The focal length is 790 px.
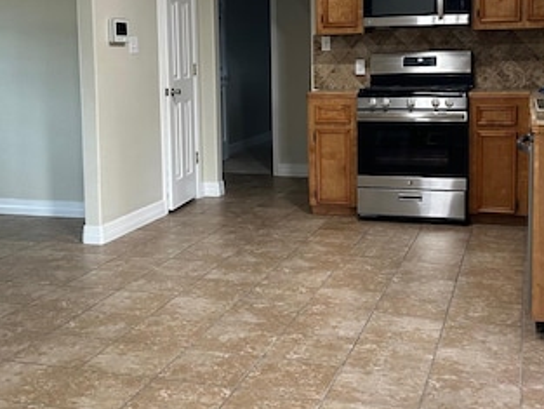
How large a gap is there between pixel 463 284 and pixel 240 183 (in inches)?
138

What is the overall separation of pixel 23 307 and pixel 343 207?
2.74 metres

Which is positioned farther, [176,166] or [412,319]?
[176,166]

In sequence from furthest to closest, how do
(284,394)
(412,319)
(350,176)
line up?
(350,176) > (412,319) > (284,394)

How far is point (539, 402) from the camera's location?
114 inches

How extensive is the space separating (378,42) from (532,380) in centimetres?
378

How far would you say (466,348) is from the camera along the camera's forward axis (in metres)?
3.40

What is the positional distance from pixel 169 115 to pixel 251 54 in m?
3.49

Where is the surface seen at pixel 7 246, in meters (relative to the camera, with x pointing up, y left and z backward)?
(-0.27, 1.75, -5.22)

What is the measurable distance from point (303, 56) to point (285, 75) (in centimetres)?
26

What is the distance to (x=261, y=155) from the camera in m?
9.07

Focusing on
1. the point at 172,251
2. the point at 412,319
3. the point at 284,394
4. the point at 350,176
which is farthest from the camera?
the point at 350,176

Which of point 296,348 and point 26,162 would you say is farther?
point 26,162

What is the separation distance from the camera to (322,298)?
4.07 m

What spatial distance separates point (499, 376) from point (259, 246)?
7.41 feet

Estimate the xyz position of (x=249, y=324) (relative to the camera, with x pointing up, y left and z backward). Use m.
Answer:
(-0.55, 0.11, -3.70)

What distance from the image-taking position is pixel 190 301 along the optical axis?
403 centimetres

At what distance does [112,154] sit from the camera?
5.33 meters

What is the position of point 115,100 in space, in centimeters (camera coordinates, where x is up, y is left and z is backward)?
(71, 107, -532)

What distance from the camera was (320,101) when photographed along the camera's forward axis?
233 inches

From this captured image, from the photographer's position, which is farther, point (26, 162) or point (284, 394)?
point (26, 162)

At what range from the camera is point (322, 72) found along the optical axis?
6.49m

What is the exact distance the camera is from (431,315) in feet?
12.5
